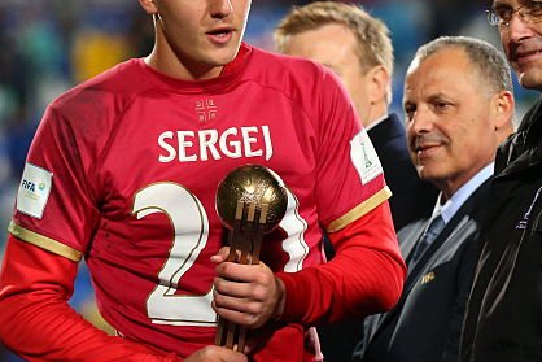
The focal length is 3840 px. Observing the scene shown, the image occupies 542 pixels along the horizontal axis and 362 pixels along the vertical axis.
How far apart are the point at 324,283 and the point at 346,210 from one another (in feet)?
1.38

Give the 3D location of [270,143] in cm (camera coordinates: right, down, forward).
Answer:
(0, -7, 751)

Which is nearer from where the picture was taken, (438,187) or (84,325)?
(84,325)

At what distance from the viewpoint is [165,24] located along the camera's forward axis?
24.8 ft

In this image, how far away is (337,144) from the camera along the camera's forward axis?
25.2 feet

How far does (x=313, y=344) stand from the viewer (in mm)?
7822

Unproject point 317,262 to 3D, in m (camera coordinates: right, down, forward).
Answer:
(0.09, 0.16, 7.67)

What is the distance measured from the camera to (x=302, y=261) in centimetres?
761

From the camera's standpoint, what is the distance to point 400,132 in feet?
32.7

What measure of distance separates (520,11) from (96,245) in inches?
55.6

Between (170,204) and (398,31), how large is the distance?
37310 millimetres

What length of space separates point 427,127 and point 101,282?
1.76 metres

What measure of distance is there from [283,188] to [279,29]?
12.3ft

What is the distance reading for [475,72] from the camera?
9.32 metres

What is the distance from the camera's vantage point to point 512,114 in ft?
31.0

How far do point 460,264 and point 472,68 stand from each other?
2.02ft

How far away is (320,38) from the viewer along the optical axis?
1017 cm

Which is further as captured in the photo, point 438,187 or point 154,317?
point 438,187

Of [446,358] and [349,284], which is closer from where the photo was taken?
[349,284]

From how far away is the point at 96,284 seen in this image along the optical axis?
7.62 m

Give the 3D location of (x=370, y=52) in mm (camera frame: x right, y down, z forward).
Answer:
(265, -343, 10286)
